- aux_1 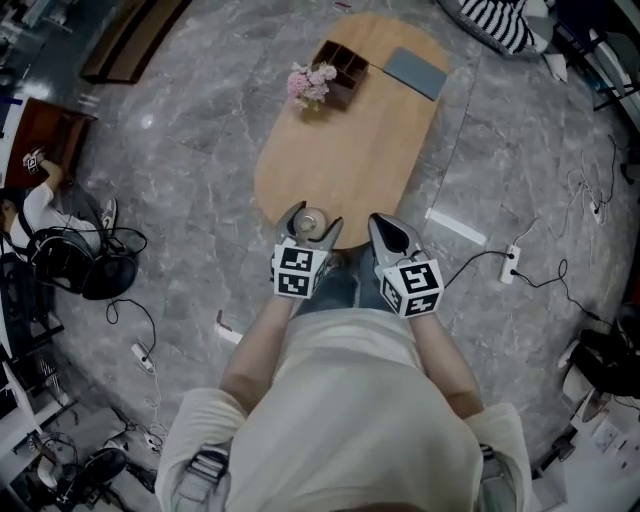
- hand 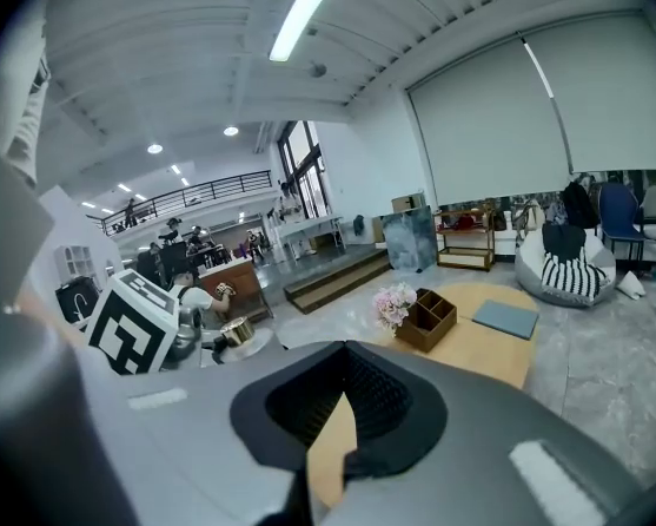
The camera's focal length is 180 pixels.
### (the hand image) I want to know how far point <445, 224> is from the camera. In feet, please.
About 6.7 feet.

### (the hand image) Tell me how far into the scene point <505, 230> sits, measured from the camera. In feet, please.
About 4.4 feet.

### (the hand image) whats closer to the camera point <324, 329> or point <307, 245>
Point <324, 329>.

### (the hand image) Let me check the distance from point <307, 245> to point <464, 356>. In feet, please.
About 12.4 feet.

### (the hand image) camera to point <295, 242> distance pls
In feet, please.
About 10.7 feet.

